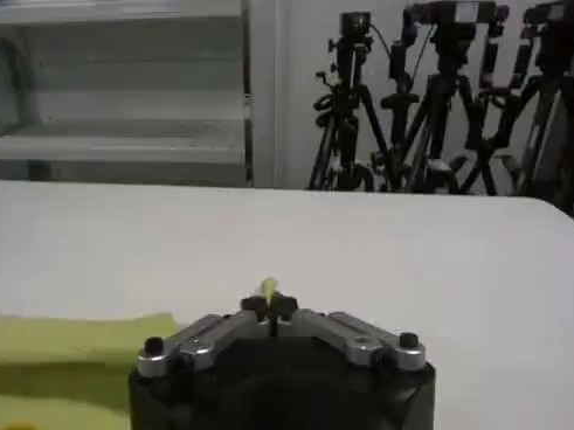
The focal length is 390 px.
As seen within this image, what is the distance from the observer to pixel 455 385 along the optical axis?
25.9 centimetres

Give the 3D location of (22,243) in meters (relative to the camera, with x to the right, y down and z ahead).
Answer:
(-0.309, 0.033, 0.428)

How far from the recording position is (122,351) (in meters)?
0.263

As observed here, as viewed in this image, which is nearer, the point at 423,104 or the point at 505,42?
the point at 423,104

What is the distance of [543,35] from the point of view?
105.5 centimetres

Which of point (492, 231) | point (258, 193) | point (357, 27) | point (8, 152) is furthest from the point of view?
point (8, 152)

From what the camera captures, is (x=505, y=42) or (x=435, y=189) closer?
(x=435, y=189)

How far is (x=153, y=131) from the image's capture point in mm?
1236

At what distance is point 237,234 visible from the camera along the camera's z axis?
455 mm

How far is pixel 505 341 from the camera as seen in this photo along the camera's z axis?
0.298 m

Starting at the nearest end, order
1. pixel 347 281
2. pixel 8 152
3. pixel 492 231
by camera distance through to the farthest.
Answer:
pixel 347 281 → pixel 492 231 → pixel 8 152

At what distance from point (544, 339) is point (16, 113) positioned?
1665mm

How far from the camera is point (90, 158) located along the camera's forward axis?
1068 millimetres

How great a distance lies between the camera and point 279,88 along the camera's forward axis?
57.68 inches

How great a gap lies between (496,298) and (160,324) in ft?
0.934

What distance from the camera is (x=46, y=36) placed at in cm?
131.5

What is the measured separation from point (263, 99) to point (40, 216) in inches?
36.90

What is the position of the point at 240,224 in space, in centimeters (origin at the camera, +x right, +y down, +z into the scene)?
(-5.9, 1.2, 47.9)

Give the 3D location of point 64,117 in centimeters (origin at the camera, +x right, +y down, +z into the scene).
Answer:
(-84.8, -37.2, 141.7)

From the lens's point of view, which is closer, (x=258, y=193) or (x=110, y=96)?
(x=258, y=193)

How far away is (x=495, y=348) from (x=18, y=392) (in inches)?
13.20

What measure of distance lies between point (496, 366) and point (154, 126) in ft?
4.125

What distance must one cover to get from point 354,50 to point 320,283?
2.349 ft
